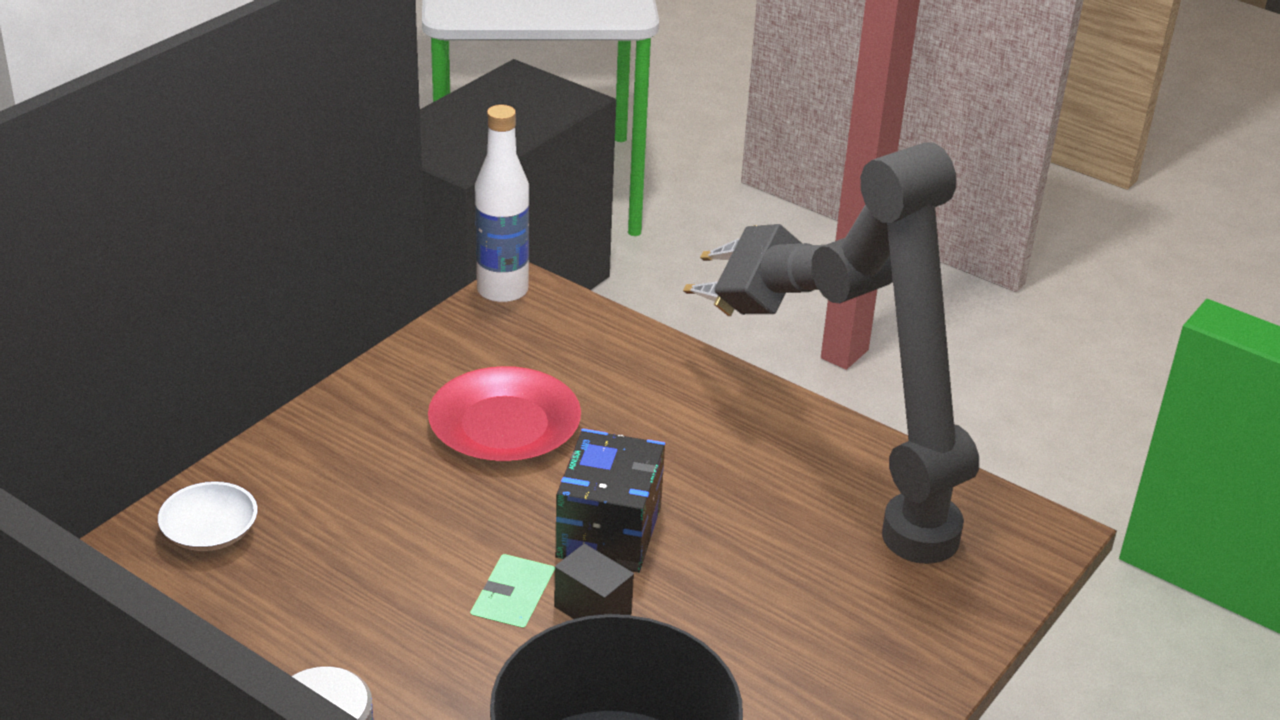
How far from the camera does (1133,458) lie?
3.01m

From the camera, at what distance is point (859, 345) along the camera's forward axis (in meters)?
3.18

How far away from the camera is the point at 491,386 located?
1886 millimetres

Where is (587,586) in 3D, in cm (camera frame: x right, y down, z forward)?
(-4.7, 20.4, 158.5)

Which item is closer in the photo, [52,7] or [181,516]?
[181,516]

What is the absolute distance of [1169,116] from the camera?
13.194 ft

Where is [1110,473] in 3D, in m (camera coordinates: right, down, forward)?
(0.797, 0.192, 2.976)

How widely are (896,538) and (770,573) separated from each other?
0.13 m

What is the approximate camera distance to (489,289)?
2.03 metres

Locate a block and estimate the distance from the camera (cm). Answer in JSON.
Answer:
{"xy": [592, 585], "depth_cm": 158.6}

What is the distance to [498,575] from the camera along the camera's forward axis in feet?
5.46

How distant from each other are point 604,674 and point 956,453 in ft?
1.32

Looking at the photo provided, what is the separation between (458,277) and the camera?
300.6cm

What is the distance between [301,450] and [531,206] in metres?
1.33

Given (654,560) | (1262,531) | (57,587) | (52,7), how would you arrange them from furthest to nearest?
(1262,531) → (52,7) → (654,560) → (57,587)

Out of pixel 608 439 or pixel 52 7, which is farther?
pixel 52 7

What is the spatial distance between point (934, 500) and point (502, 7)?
1.87m

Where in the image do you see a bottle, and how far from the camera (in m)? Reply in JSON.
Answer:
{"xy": [502, 213], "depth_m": 1.962}

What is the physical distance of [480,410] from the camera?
186.1 centimetres
